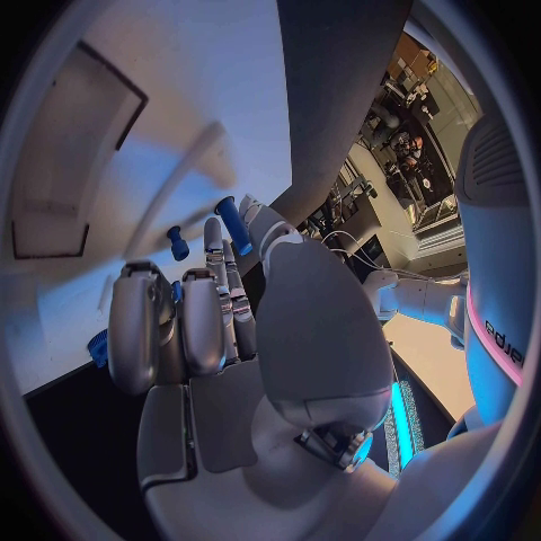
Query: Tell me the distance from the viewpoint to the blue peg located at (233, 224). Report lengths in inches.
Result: 5.0 in
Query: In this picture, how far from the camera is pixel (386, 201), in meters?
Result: 2.261 m
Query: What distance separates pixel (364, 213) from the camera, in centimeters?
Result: 120.5 cm
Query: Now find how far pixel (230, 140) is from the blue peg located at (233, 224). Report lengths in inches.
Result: 2.2 in
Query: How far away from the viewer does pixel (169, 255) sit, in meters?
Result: 0.132 m
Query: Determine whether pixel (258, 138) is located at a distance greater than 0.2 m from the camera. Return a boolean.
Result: false
